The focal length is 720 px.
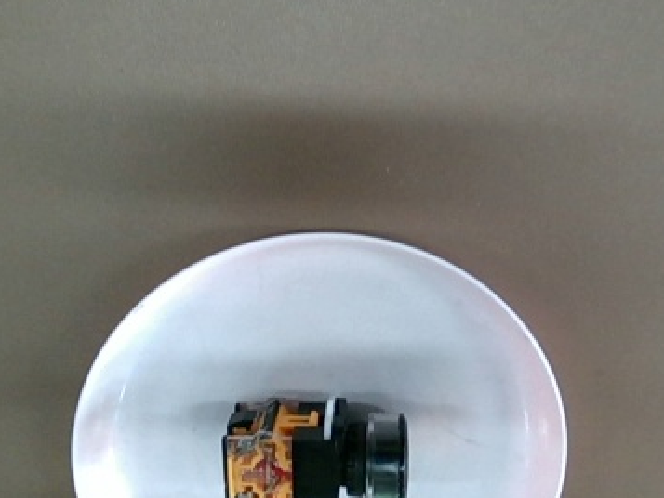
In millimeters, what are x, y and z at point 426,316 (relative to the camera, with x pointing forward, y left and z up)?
(269, -36, -26)

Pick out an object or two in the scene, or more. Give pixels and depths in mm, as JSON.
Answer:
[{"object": "switch", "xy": [309, 456], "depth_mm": 252}, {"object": "plate", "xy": [488, 380], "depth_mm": 274}]

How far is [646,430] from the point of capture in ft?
0.935

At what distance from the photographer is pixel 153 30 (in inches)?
9.84

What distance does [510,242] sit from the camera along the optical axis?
0.267 m

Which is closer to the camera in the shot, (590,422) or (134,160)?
(134,160)

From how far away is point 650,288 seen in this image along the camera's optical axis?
271mm

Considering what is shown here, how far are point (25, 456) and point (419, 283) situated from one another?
0.557ft

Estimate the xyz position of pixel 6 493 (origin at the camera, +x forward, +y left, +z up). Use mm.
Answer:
(291, 130, -98)

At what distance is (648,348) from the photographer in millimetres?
277

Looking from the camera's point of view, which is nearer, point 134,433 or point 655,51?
point 655,51

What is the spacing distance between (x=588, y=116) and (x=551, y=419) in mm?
114

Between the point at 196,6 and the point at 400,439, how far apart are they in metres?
0.166

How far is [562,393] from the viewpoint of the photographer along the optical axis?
0.281 m

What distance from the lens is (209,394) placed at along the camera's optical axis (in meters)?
0.278

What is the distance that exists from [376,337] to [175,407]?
0.270ft

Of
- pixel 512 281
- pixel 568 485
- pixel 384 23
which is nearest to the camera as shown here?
pixel 384 23

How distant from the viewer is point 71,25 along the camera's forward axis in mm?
250
